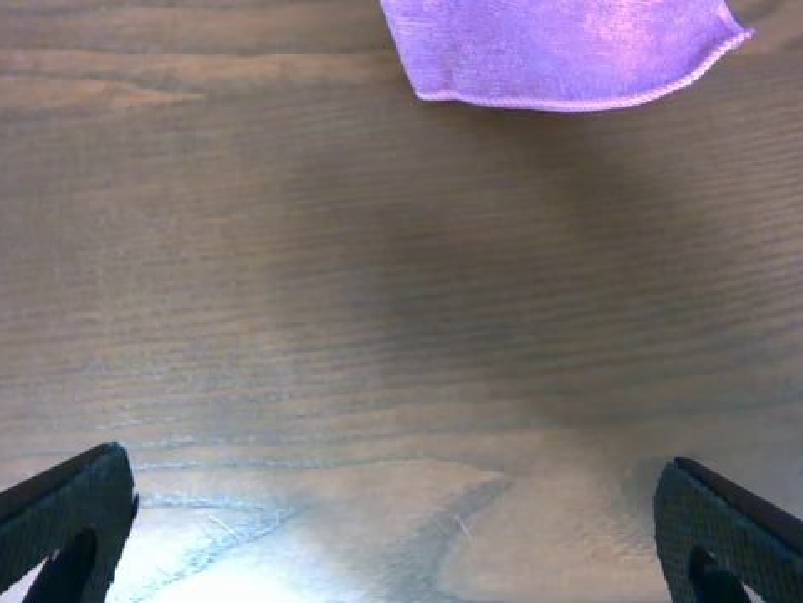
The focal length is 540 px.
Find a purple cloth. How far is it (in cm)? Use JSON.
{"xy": [554, 56], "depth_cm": 23.7}
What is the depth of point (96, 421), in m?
0.21
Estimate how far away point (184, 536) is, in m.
0.20
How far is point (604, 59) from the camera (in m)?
0.24
